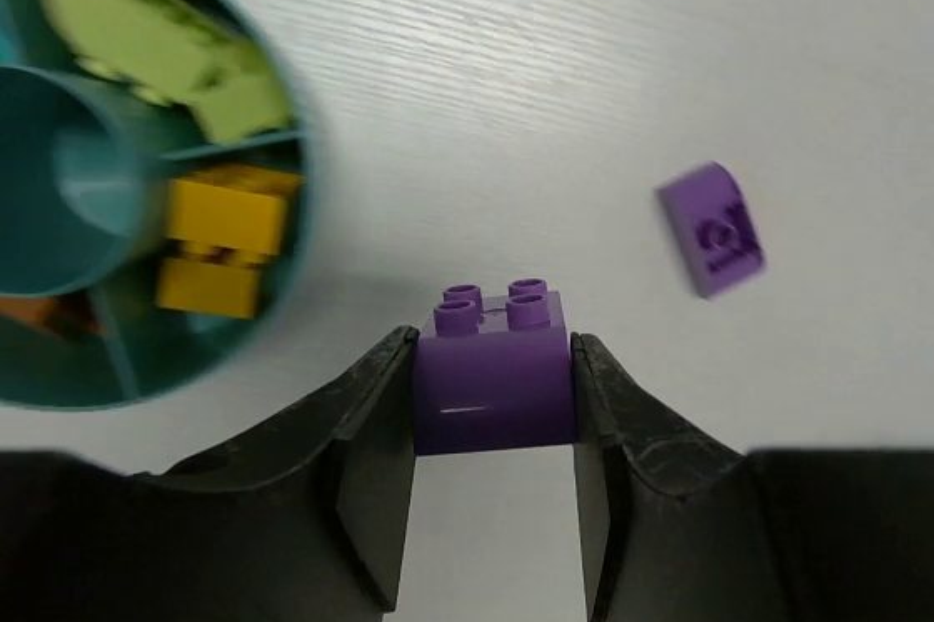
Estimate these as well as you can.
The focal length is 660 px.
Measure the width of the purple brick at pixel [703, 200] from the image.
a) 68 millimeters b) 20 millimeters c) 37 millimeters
c
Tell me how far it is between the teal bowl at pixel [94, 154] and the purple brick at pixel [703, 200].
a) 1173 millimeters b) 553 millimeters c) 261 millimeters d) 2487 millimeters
c
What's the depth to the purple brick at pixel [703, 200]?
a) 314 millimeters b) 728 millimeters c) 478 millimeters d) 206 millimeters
a
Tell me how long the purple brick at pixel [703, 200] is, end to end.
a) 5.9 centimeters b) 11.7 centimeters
a
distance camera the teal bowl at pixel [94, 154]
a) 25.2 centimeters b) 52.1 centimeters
a
